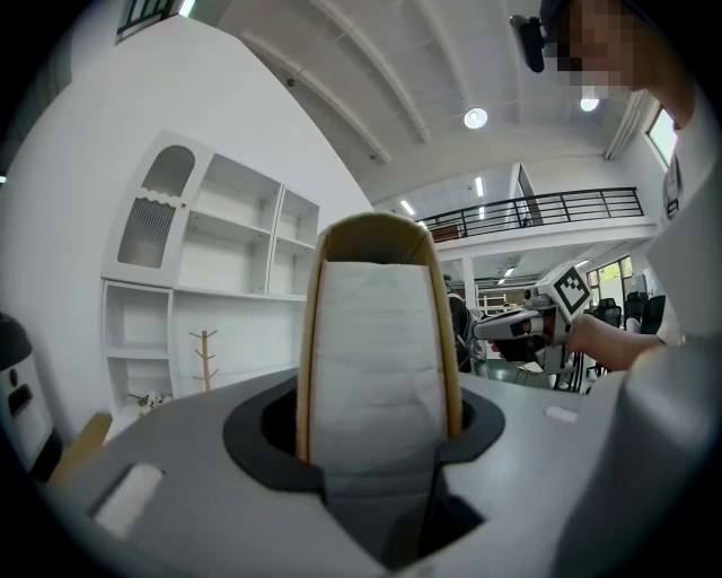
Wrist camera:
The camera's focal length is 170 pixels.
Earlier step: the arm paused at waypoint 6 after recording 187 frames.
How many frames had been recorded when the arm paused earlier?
The arm had recorded 187 frames when it paused.
Could you estimate how far the surface at column 269, row 157 is from the camera?
93.1 cm.
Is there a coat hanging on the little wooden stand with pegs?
No, there is no coat hanging on the wooden stand.
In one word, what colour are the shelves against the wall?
White
How far is the surface at column 419, row 344 from the surface at column 431, row 133?
583.5 cm.
between the spot at column 378, row 350 and the surface at column 441, row 247 which is further from camera
The surface at column 441, row 247.
Find the distance between the surface at column 308, row 266 and the spot at column 378, row 350.
101.7 cm.
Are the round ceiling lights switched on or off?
Switched on
